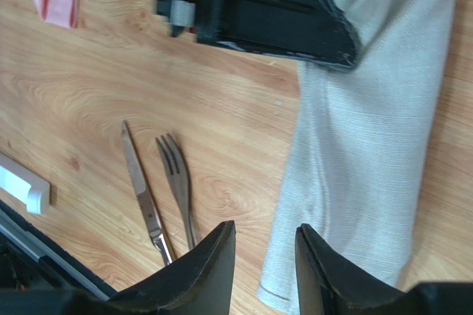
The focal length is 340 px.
* **closer to fingertips, the knife at x=149, y=213 vs the fork at x=171, y=155:** fork
* **the cloth at x=350, y=187 fingertip range (mm):** 91
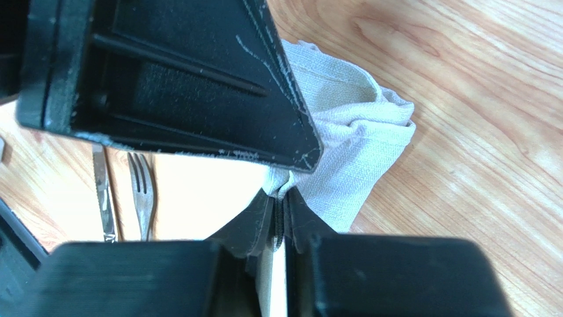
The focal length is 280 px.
* **closer to fingertips, the fork at x=141, y=175 vs the cloth at x=360, y=113:** cloth
